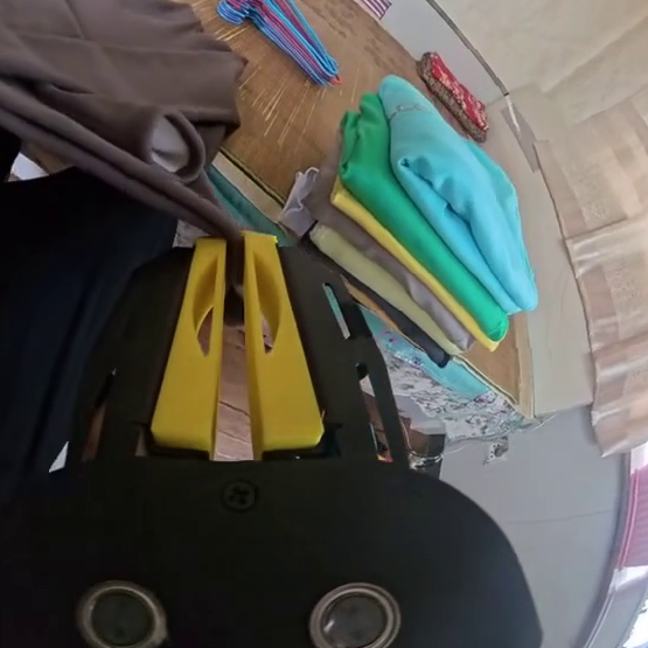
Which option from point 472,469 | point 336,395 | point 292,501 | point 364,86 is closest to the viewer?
point 292,501

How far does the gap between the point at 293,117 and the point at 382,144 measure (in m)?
0.334

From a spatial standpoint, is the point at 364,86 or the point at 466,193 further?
the point at 364,86

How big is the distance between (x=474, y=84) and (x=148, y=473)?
2680 mm

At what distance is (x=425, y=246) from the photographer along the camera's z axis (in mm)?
363

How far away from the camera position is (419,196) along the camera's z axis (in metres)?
0.315

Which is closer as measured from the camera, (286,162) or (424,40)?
(286,162)

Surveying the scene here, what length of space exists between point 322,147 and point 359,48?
89.1cm

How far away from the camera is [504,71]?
1.707 m

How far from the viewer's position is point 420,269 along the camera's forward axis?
39.2cm

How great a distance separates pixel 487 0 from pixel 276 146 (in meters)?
2.207

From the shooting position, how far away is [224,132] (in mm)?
402

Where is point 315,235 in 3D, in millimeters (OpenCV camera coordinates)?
(-8, -112, 408)

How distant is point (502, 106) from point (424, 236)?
2.343m

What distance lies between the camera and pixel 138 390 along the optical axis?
63 millimetres

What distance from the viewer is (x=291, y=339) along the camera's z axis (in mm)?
83

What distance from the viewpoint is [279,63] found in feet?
1.947

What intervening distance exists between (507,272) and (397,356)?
0.386 meters

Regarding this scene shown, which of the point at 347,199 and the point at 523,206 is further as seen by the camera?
the point at 523,206

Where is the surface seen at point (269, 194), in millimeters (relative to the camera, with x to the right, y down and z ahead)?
(-79, -195, 464)

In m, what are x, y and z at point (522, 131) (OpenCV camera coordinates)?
(1.329, -1.074, 1.663)

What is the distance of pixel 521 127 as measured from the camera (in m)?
1.676

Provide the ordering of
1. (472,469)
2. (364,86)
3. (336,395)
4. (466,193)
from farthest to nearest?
1. (472,469)
2. (364,86)
3. (466,193)
4. (336,395)
